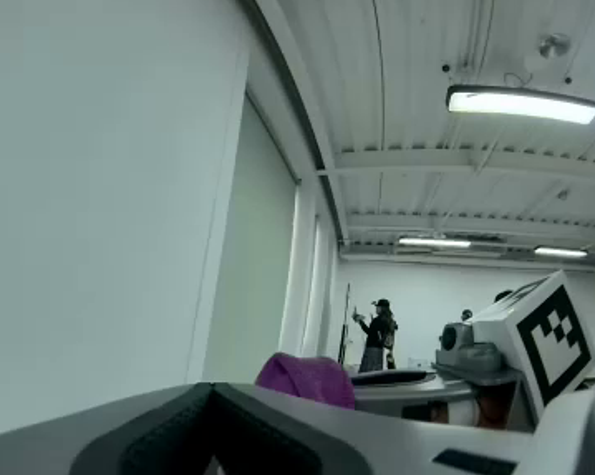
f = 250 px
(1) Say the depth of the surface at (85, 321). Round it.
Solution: Approx. 14 in.
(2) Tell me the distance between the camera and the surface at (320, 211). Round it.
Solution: Approx. 127 in.
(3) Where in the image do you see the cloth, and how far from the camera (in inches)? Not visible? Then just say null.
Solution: (304, 374), 5 in
